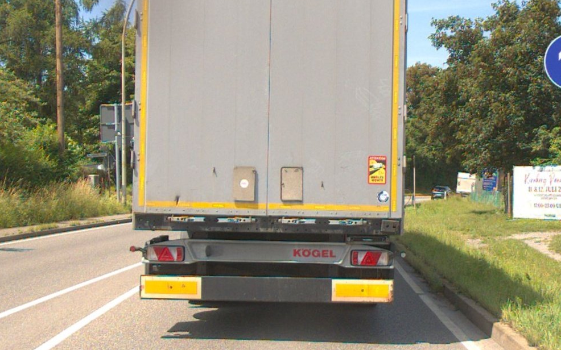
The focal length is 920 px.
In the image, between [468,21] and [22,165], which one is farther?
[468,21]

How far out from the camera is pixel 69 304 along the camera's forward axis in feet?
36.0

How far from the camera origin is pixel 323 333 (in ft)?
30.0

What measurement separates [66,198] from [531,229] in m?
14.6

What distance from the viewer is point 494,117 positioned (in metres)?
35.1

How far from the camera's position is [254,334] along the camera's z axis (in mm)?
8977

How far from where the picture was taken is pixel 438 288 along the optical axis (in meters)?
12.7

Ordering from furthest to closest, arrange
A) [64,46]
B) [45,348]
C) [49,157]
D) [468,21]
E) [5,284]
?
[468,21] → [64,46] → [49,157] → [5,284] → [45,348]

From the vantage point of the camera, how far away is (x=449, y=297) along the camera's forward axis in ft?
39.5

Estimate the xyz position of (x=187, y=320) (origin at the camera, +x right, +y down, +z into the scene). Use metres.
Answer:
(-0.95, 1.42, 9.45)

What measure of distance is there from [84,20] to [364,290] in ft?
118

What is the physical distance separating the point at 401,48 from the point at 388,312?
3.47m

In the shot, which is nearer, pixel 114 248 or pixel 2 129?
pixel 114 248

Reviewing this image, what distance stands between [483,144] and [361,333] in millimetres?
28074

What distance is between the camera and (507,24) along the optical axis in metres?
37.4

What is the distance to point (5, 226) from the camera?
24.1 m

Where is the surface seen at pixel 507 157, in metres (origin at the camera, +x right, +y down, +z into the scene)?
(9.05, -0.68, 36.37)

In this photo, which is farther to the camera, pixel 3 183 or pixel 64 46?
pixel 64 46

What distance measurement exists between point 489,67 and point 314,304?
26127 mm

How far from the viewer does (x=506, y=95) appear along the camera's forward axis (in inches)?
1368

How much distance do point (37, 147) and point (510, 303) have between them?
2533 cm

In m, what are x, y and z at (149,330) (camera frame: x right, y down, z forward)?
(-1.30, 1.47, 9.15)

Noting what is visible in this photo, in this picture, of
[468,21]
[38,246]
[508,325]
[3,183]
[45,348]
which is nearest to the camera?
[45,348]
